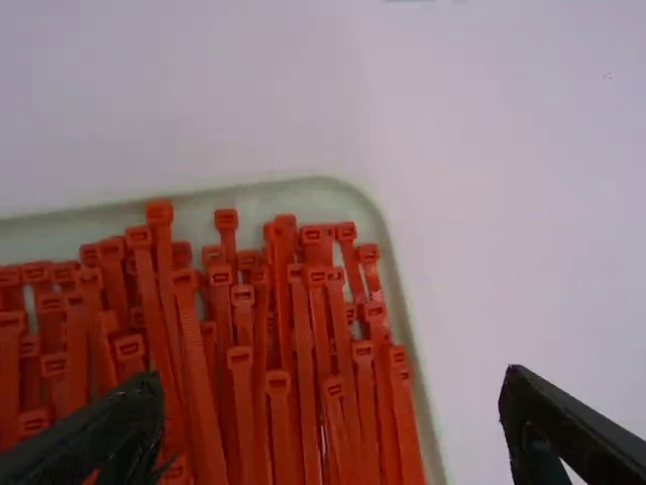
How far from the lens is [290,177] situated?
0.174 metres

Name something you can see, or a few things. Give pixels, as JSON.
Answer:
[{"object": "cable ties", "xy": [252, 333]}]

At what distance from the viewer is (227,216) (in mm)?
169

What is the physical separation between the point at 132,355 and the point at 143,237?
0.044 meters

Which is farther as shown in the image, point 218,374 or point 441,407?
point 441,407

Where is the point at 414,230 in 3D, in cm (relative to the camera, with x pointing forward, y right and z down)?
(19.4, 4.1, -0.8)

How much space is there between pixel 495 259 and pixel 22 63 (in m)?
0.235

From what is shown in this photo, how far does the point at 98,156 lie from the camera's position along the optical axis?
0.167 m

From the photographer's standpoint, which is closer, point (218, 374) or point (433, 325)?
point (218, 374)

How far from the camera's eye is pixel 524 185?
21.4cm

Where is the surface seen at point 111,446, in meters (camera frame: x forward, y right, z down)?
(0.073, -0.041, 0.037)

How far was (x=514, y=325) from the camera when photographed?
0.197 meters

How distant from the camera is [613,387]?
203mm

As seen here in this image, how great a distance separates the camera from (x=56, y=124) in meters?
0.166

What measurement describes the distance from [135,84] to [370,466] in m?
0.195

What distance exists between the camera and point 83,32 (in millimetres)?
176

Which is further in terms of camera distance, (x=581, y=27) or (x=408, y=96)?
(x=581, y=27)

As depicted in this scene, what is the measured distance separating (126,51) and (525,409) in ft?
0.678
